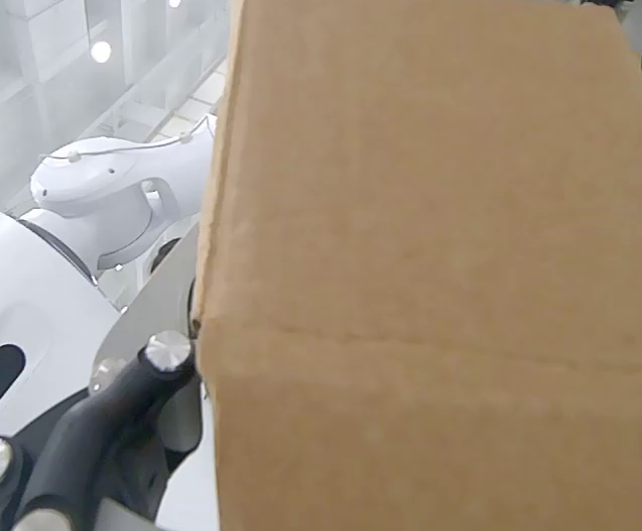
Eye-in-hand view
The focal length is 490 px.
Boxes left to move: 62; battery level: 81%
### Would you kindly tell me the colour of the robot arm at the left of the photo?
White

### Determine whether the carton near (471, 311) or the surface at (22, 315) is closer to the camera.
the carton near (471, 311)

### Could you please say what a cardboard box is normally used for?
It is normally used for packing, storing or shipping items.

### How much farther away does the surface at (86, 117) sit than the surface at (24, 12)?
1.07 m

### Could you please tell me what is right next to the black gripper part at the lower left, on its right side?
A cardboard box is right next to the black gripper part.

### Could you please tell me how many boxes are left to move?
There are 62 boxes left to move.

